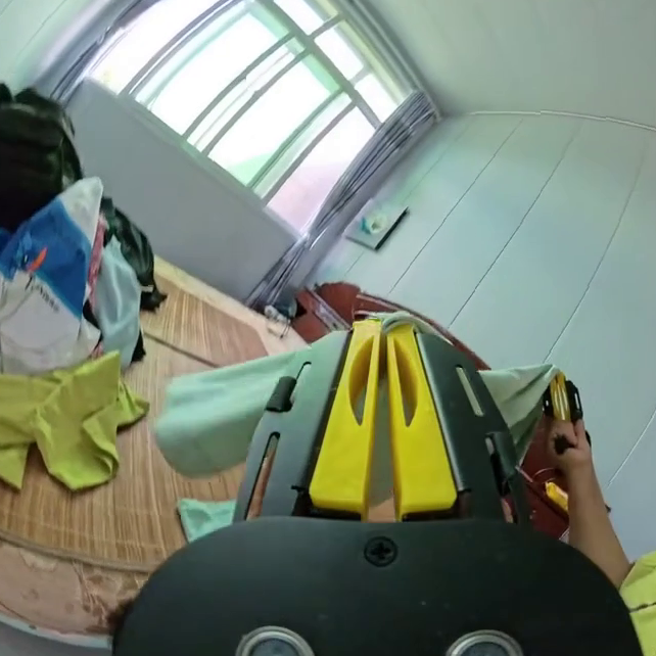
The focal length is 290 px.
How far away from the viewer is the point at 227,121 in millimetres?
2616

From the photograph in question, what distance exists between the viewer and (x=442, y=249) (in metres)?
2.456

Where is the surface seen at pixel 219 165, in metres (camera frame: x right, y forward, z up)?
(-1.242, 2.753, 1.729)

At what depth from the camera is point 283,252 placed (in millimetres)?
3541

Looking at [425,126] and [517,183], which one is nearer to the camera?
[517,183]

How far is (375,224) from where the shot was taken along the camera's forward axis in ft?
10.586

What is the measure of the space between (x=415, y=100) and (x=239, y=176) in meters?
2.680

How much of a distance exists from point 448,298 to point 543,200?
1.279 metres

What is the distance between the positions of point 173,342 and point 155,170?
2.402 metres

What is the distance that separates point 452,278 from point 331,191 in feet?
6.595

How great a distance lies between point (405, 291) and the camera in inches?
100.67

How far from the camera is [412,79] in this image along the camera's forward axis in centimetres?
305.0

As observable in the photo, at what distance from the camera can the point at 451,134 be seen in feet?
10.094

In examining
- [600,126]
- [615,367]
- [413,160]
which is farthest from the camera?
[413,160]

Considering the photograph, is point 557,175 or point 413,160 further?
point 413,160

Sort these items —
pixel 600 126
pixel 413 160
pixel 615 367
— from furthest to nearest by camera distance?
1. pixel 413 160
2. pixel 600 126
3. pixel 615 367

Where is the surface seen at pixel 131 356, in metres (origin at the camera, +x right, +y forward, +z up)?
(-0.633, 0.813, -0.086)

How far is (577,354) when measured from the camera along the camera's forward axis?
4.468 feet

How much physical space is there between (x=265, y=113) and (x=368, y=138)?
141.9 cm

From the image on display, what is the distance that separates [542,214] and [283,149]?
2.871 meters

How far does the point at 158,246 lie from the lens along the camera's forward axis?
9.366ft

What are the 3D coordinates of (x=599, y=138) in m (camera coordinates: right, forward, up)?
(2.573, 1.592, 1.946)

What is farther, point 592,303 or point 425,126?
point 425,126
